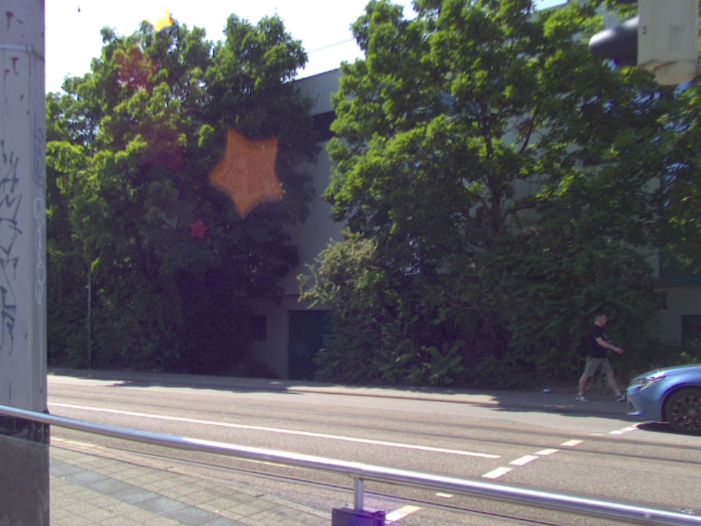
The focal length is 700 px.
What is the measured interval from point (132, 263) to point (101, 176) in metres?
5.01

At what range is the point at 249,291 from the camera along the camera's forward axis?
25.1 metres

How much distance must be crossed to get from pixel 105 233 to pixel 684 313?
16690 millimetres

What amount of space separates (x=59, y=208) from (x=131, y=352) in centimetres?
679

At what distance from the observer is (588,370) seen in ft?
47.7

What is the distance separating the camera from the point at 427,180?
16.1m

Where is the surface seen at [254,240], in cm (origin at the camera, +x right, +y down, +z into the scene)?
(-313, -70, 2265)

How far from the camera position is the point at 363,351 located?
1860 cm

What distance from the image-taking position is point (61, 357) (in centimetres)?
2723

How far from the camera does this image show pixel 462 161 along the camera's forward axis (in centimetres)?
1574

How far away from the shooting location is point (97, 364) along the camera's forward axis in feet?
79.2

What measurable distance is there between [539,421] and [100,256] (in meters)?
17.2

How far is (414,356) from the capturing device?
17.8 m

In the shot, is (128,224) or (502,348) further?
(128,224)

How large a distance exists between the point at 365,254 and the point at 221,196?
278 inches

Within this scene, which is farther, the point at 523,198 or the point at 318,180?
the point at 318,180

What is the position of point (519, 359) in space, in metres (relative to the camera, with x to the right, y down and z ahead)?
(4.52, 2.58, 19.90)

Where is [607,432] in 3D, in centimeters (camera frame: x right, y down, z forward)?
(349, 229, 1024)

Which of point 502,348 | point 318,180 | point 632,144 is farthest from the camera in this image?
point 318,180

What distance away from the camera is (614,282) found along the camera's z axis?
15.5m

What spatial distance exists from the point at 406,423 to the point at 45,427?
5.01 metres

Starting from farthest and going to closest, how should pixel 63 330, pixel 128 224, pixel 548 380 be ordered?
pixel 63 330
pixel 128 224
pixel 548 380

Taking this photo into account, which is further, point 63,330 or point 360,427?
point 63,330
